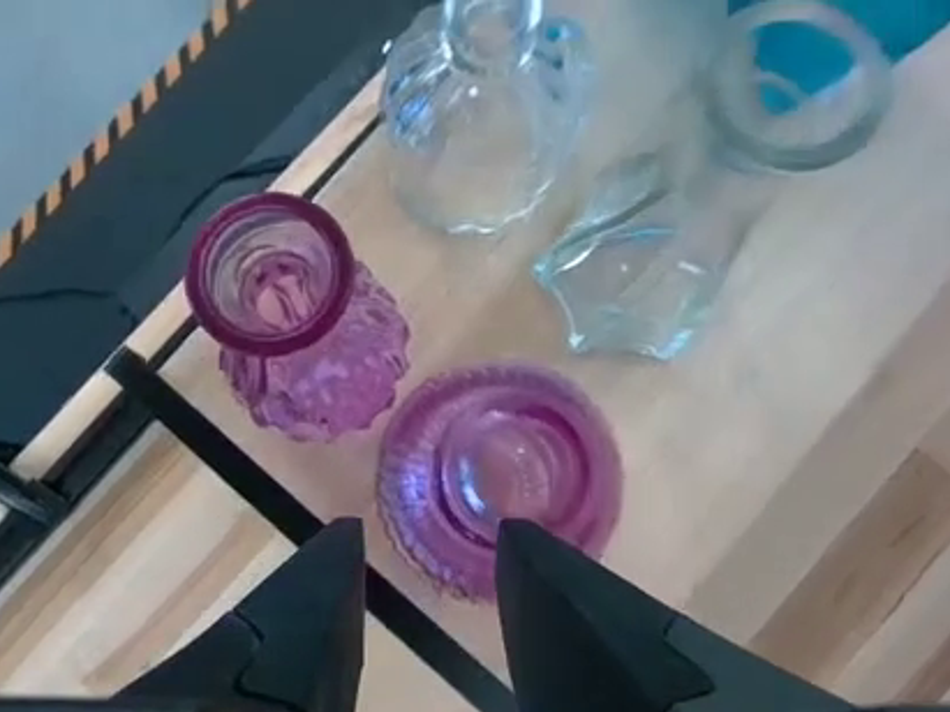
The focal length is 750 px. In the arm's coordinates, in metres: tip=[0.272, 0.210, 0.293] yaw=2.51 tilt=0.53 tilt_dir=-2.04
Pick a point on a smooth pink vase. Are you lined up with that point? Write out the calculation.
Smooth pink vase: pixel (502, 472)
Spot straight below the gripper: (443, 554)
Offset right in the picture: about 0.012 m
Offset up in the picture: about 0.016 m
Picture right, in the arm's axes = (cos(yaw), sin(yaw)) = (cos(2.51), sin(2.51)) = (-0.807, 0.590)
Picture up, in the arm's axes = (-sin(yaw), cos(yaw)) = (-0.590, -0.807)
Move = offset right * picture right + offset up * picture up = 0.012 * (-0.807, 0.590) + 0.016 * (-0.590, -0.807) = (-0.019, -0.006) m
New position = tip + move = (0.272, 0.210) + (-0.019, -0.006) = (0.253, 0.204) m
Length of the move = sqrt((-0.019)^2 + (-0.006)^2) = 0.01992 m
Lined up (within 0.02 m)? 0.01992 < 0.02, so yes
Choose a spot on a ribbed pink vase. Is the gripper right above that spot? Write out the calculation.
Ribbed pink vase: pixel (271, 313)
Spot straight below the gripper: (443, 554)
Offset right in the picture: about -0.036 m
Offset up in the picture: about 0.051 m
Picture right, in the arm's axes = (cos(yaw), sin(yaw)) = (cos(2.51), sin(2.51)) = (-0.807, 0.590)
Picture up, in the arm's axes = (-sin(yaw), cos(yaw)) = (-0.590, -0.807)
Move = offset right * picture right + offset up * picture up = -0.036 * (-0.807, 0.590) + 0.051 * (-0.590, -0.807) = (-0.001, -0.062) m
New position = tip + move = (0.272, 0.210) + (-0.001, -0.062) = (0.271, 0.148) m
Length of the move = sqrt((-0.001)^2 + (-0.062)^2) = 0.062 m
Lined up (within 0.02 m)? 0.062 >= 0.02, so no
